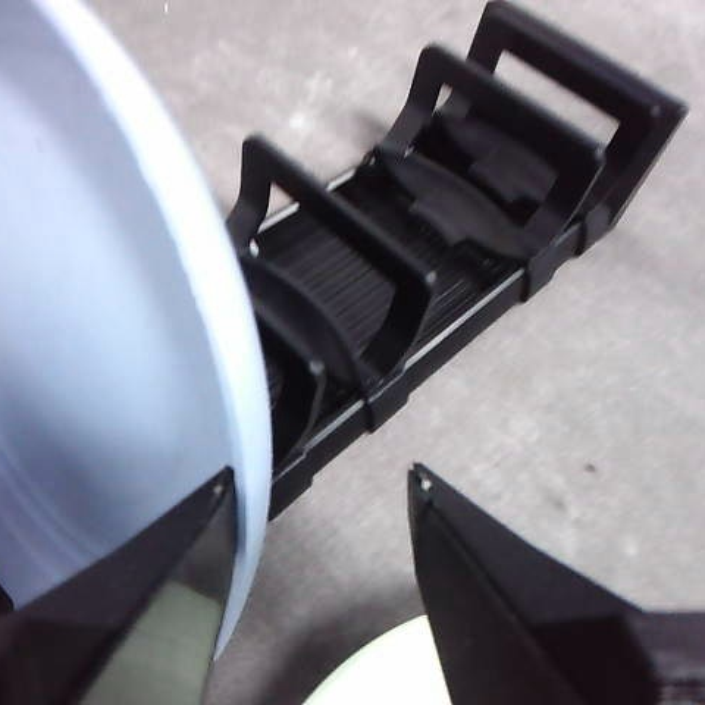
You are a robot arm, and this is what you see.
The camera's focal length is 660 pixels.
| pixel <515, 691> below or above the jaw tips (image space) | below |
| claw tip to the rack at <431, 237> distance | 0.243 metres |
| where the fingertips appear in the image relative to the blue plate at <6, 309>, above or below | below |
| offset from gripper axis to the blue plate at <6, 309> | 0.097 metres to the left, then 0.012 metres up |
